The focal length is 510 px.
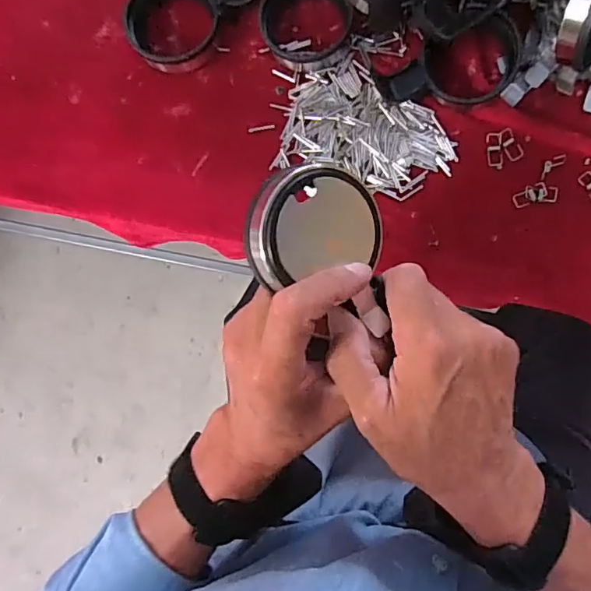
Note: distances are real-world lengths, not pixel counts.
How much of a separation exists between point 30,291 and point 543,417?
1072mm

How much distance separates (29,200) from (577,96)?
437mm

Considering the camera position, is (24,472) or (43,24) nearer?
(43,24)

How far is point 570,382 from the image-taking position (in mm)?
552

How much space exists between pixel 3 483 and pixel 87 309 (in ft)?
1.33

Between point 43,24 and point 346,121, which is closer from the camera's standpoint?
point 346,121

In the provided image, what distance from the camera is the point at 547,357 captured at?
55.9 centimetres

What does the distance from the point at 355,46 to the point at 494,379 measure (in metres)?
0.28

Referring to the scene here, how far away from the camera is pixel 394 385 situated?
25.4cm

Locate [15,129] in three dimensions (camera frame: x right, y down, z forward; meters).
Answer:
(-0.218, -0.132, 0.434)

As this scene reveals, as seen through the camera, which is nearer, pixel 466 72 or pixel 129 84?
pixel 466 72

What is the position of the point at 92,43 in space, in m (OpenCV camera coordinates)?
(-0.159, -0.202, 0.429)

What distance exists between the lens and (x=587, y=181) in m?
0.35

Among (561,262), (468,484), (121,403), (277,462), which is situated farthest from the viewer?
(121,403)

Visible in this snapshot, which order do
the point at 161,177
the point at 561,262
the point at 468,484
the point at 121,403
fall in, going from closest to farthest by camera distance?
the point at 468,484 < the point at 561,262 < the point at 161,177 < the point at 121,403

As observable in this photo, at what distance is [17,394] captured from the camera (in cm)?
117.4

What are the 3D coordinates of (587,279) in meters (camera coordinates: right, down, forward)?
(0.216, -0.012, 0.350)

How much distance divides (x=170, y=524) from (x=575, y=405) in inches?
17.90

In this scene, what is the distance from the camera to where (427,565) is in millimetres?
309

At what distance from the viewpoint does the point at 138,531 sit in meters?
0.33

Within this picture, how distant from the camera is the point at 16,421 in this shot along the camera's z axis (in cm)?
116.6

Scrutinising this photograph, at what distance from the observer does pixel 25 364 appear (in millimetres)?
1180

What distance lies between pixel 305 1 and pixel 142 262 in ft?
2.72
